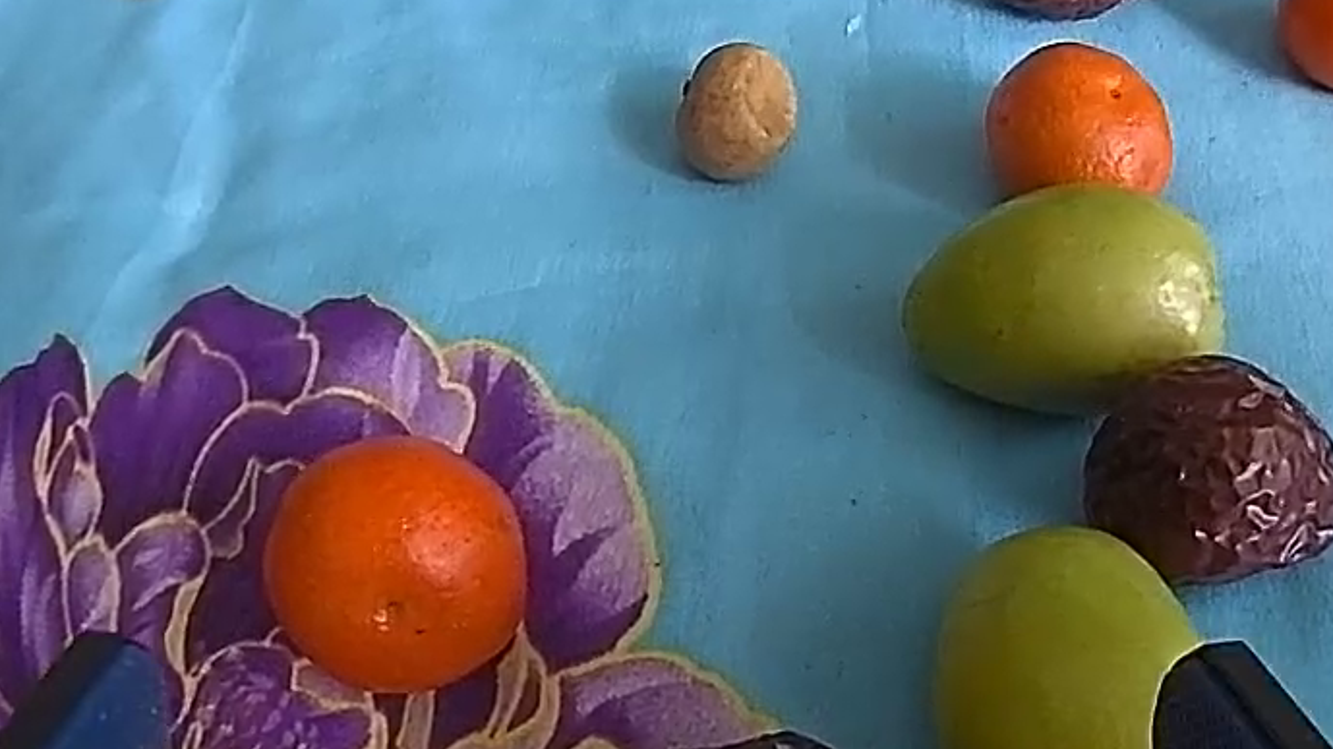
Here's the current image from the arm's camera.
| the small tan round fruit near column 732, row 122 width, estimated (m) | 0.023 |
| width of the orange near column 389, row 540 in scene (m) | 0.039 |
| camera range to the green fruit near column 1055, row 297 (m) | 0.176 |
